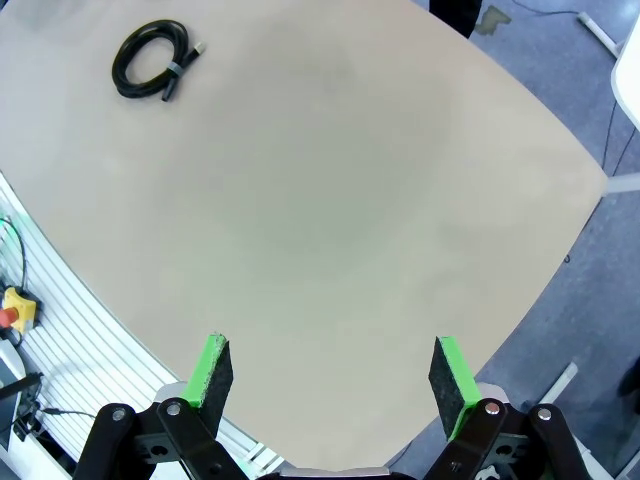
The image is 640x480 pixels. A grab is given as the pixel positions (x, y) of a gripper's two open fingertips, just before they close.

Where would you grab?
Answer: [[164, 47], [189, 21]]

